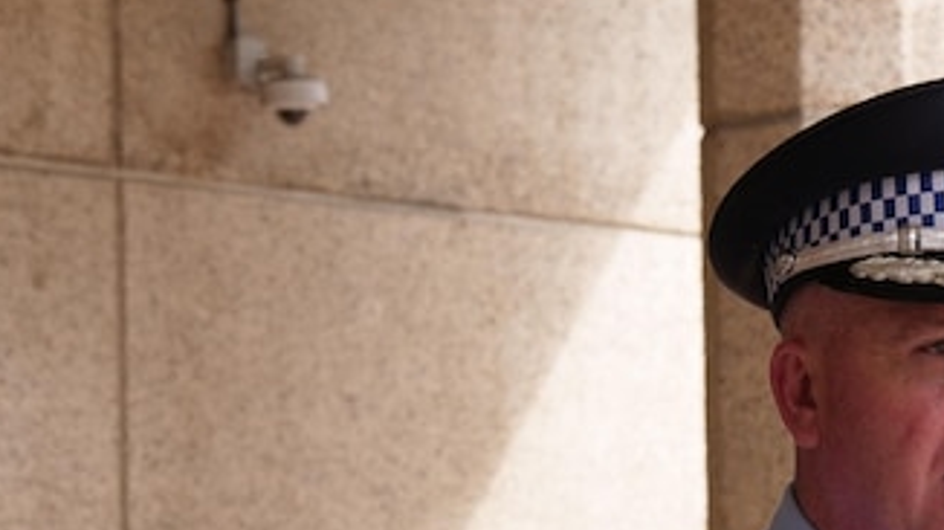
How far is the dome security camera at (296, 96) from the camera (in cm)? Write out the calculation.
Edge pixels: (257, 90), (329, 90)
True size ~ 21.6 cm
Size in pixels = 329 - 257 = 72 px
Focal length ~ 2780 px
Distance from the camera = focal length * true size / size in pixels = 2780 * 21.6 / 72 = 834.0 cm
